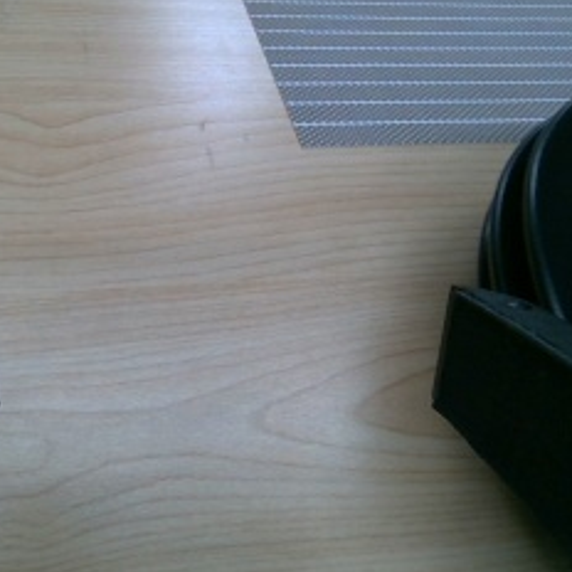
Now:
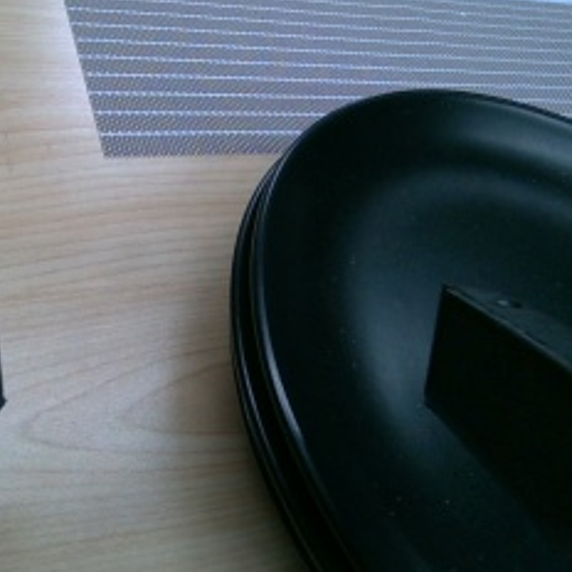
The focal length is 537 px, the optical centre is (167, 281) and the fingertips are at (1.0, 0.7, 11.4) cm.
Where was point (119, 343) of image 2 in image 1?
[341, 337]
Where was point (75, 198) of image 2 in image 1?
[277, 189]
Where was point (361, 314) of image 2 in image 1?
out of view
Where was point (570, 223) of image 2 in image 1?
out of view
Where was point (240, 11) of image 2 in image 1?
out of view
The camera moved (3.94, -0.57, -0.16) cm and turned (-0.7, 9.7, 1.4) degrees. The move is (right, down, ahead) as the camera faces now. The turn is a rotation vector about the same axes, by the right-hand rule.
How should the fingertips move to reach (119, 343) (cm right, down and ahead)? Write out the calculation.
Match in image 1: (341, 337)
Lens distortion: small
Without the rotation = (341, 337) rotated by (0.7, -9.7, -1.4) degrees = (246, 325)
Parallax in x = 246 - 119 = 127 px
Pixels from centre = 246 - 167 = 79 px
Depth = (focal length * move right - pixels from centre * move ahead) / parallax = (537 * 3.94 - 79 * (-0.16)) / 127 = (2115.78 - (-12.64)) / 127 = 2128.42 / 127 = 16.8 cm
Right of the camera = (x - centre x) * depth / focal length = (119 - 167) * 16.8 / 537 = -1.5 cm
Down from the camera = (y - centre y) * depth / focal length = (343 - 281) * 16.8 / 537 = 1.9 cm
From the fingertips = (right, down, depth) - fingertips = (-1.5, 1.9, 16.8) - (1.0, 0.7, 11.4) = (-2.5, 1.2, 5.4) cm
Is that point where the fingertips would close? no
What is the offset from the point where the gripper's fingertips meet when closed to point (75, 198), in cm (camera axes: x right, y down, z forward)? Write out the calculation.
Match in image 1: (277, 189)
Lens distortion: small
Without the rotation = (277, 189) rotated by (0.7, -9.7, -1.4) degrees = (182, 183)
Parallax in x = 182 - 75 = 107 px
Pixels from centre = 182 - 167 = 15 px
Depth = (focal length * move right - pixels from centre * move ahead) / parallax = (537 * 3.94 - 15 * (-0.16)) / 107 = (2115.78 - (-2.4)) / 107 = 2118.18 / 107 = 19.8 cm
Right of the camera = (x - centre x) * depth / focal length = (75 - 167) * 19.8 / 537 = -3.4 cm
Down from the camera = (y - centre y) * depth / focal length = (198 - 281) * 19.8 / 537 = -3.1 cm
From the fingertips = (right, down, depth) - fingertips = (-3.4, -3.1, 19.8) - (1.0, 0.7, 11.4) = (-4.4, -3.8, 8.4) cm
Is that point where the fingertips would close? no
